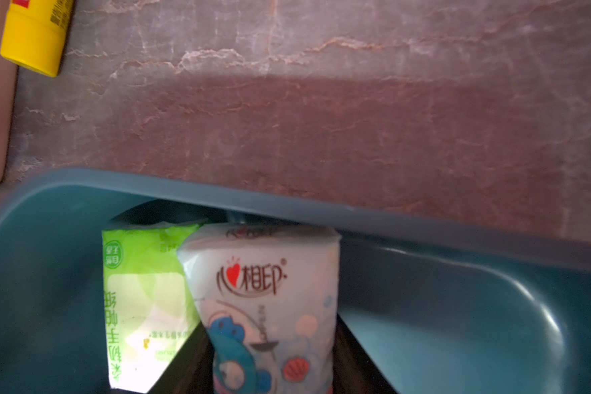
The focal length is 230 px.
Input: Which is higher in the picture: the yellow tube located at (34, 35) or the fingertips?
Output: The yellow tube located at (34, 35) is higher in the picture.
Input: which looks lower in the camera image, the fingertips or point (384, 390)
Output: In the camera image, point (384, 390) appears lower than the fingertips.
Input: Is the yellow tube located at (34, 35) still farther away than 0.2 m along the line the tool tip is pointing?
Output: No
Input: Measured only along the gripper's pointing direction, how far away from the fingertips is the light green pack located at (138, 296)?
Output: 1.0 cm forward.
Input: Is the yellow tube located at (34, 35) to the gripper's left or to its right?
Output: Left!
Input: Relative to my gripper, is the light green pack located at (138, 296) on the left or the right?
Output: Left, judging by the image.
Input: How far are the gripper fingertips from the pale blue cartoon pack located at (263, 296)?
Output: 3.6 cm, roughly.
